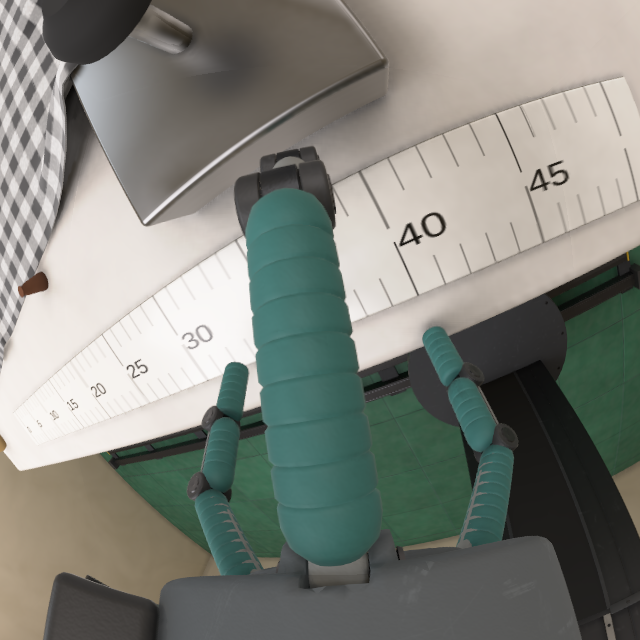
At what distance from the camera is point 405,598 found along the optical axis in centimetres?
3.0

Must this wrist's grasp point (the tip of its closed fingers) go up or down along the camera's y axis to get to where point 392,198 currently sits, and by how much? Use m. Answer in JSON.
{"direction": "up", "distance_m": 0.057}

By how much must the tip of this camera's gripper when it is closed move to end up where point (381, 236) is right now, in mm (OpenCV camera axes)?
(32, -38, -1)

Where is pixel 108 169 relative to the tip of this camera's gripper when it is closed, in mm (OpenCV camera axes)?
(-159, -103, 11)

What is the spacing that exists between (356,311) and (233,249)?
0.085 metres

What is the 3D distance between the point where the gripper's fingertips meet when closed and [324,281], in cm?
12.8

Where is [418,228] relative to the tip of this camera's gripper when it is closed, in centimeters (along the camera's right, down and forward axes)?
(5.2, -4.2, -0.7)

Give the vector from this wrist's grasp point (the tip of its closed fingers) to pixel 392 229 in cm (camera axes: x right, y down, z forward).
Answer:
(3.8, -4.1, -0.4)

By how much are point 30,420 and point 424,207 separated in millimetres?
643

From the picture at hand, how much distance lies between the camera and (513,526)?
0.398 m

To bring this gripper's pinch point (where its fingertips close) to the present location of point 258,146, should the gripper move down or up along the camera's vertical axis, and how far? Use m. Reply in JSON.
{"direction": "up", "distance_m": 0.070}

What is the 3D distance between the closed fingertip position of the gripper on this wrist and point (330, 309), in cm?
12.9

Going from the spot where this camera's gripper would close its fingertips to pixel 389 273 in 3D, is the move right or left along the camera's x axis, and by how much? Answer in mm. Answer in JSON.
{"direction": "right", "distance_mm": 37}

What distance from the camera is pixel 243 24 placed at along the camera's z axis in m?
0.096

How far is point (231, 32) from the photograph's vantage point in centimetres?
9.8

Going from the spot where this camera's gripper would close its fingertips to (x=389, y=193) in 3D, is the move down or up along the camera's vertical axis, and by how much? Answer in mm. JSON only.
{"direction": "up", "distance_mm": 60}

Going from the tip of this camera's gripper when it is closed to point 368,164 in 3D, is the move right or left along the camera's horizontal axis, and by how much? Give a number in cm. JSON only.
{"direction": "right", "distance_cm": 2.4}

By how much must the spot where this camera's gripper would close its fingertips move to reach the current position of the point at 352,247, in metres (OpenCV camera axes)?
(0.016, -0.033, 0.004)

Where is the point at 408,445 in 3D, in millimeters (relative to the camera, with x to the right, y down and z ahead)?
(354, 501, 1202)

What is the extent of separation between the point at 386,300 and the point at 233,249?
0.098 metres
